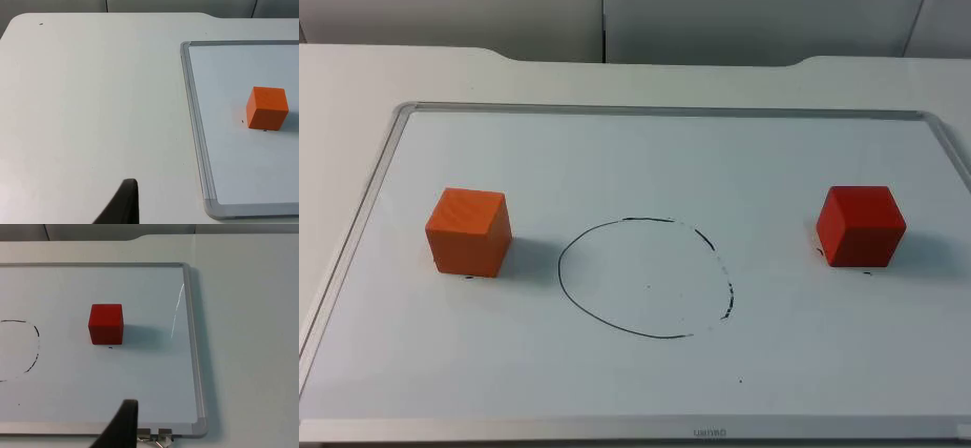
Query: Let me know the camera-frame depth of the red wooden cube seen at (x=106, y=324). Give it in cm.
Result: 43.9
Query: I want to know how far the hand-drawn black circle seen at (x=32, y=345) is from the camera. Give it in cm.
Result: 48.0
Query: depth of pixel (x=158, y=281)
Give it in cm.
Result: 58.9
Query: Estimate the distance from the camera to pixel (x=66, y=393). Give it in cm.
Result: 42.2
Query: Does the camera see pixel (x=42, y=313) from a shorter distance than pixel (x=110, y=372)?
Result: nope
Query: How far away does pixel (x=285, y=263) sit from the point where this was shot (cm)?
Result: 62.0
